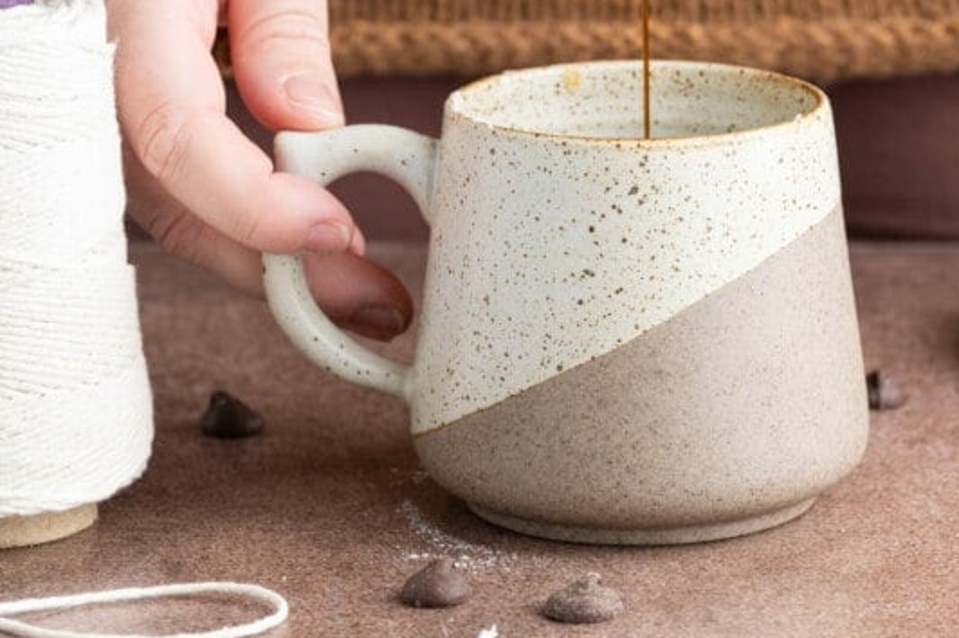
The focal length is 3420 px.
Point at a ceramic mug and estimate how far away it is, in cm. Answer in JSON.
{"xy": [615, 300], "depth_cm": 79.0}
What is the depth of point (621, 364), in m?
0.790
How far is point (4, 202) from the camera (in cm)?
79.5
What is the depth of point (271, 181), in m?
0.837
